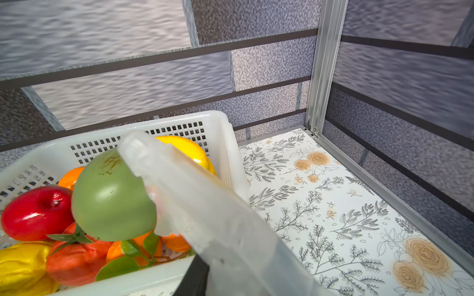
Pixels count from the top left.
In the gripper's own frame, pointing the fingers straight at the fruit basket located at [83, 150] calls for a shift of 12.1 inches to the left and 2.3 inches down.
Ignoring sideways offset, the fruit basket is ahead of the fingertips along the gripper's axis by 8.7 inches.
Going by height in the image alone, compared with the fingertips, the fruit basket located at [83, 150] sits higher.
